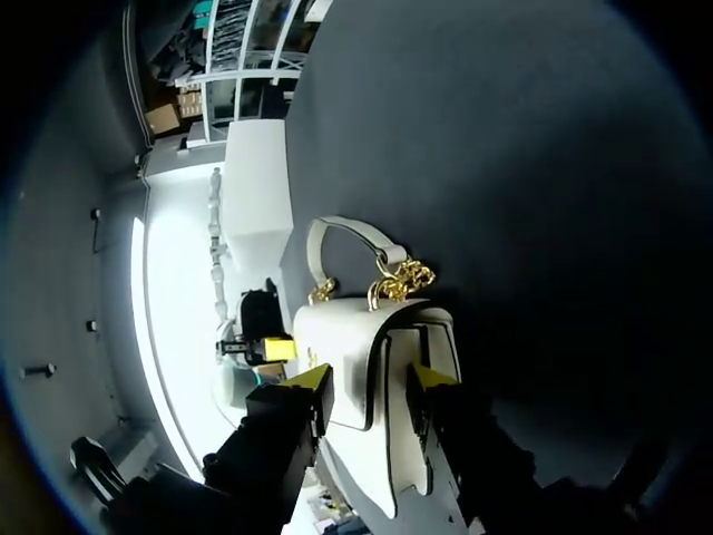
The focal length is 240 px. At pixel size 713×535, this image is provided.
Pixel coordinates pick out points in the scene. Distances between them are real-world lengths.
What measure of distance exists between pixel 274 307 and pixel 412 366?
1.062 feet

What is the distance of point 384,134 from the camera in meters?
0.145

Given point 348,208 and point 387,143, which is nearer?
point 387,143

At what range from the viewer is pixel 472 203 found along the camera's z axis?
0.316 feet

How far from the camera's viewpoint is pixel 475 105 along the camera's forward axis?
3.15 inches

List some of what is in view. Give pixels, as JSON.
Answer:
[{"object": "bag", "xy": [344, 347]}]

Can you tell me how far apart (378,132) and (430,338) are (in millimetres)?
146

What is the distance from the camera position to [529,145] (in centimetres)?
6.5

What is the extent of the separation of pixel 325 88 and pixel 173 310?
271.8cm

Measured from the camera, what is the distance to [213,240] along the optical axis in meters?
1.751

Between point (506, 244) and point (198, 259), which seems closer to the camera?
point (506, 244)

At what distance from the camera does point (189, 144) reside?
2.114 metres

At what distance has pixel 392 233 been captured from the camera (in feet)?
0.517

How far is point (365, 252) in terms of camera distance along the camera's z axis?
0.632 feet

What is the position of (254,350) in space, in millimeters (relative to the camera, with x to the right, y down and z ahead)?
(-172, 111, 315)

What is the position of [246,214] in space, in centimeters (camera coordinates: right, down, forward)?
(-24.2, -12.4, 41.3)

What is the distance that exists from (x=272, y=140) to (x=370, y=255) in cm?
45.7

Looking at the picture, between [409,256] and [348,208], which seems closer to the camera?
[409,256]
